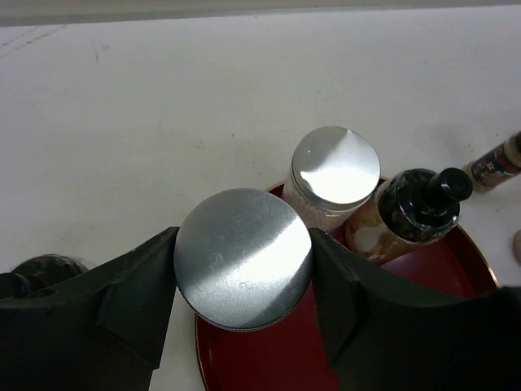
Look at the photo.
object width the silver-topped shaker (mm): 56
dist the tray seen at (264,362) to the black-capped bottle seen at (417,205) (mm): 199
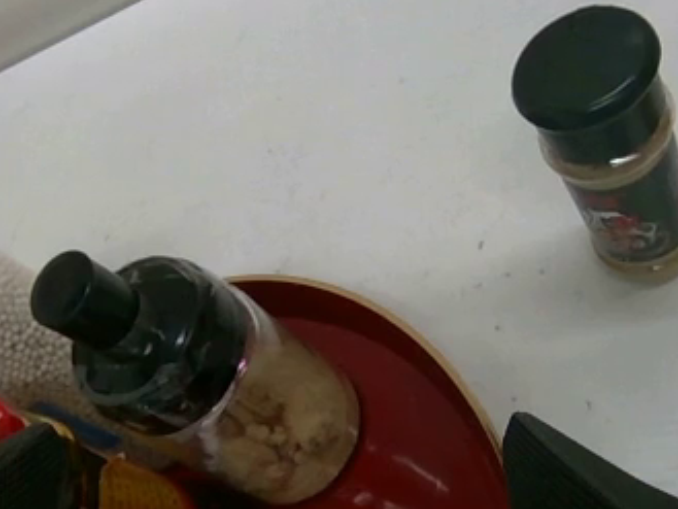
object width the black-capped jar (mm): 37
